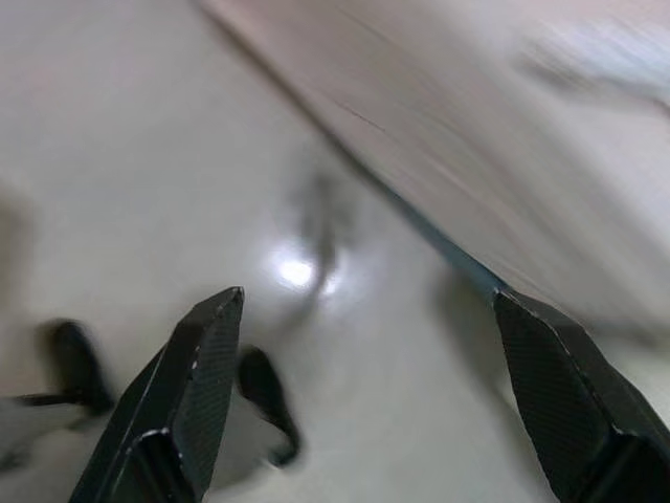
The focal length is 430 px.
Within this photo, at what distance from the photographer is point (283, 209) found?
63.0 centimetres

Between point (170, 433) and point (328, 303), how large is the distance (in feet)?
1.83

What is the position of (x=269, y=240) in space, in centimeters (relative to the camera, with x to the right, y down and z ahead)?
(-9.5, -0.7, 62.4)

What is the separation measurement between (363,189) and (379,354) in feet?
0.81

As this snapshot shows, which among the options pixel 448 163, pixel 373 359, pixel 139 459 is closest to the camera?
pixel 139 459

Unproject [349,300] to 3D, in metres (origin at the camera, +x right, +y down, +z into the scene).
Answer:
(0.021, 0.081, 0.627)

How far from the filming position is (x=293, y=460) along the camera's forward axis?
0.59 metres

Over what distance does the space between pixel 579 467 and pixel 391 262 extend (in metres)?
0.57

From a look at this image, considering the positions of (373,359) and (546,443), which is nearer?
(546,443)

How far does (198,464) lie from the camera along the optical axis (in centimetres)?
7.7

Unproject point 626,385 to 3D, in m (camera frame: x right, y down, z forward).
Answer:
(0.049, 0.024, 0.072)

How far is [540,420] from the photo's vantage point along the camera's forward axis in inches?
3.45

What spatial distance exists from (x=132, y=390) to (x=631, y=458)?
0.08m

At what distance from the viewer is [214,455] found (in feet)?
0.28

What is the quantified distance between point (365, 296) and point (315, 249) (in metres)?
0.10

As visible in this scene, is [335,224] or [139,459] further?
[335,224]

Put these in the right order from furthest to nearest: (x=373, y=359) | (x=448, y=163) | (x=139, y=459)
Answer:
(x=373, y=359) > (x=448, y=163) > (x=139, y=459)

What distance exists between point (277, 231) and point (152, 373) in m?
0.55

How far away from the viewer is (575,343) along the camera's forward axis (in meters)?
0.08

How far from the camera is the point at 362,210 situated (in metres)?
0.64

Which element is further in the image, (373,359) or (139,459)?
(373,359)

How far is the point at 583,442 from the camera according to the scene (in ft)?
0.24

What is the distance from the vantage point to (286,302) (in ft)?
2.02
